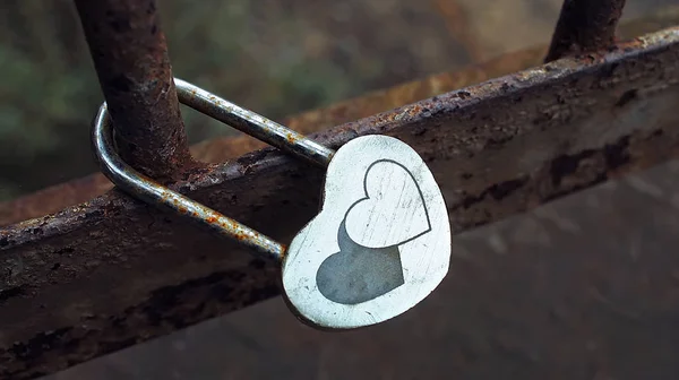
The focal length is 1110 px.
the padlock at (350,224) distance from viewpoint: 26.4 cm.
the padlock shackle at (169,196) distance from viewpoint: 26.1 cm.
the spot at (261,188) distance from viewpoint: 28.1 cm.
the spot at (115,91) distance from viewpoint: 24.4 cm.
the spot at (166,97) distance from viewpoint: 25.3 cm.
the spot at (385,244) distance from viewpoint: 26.6 cm.
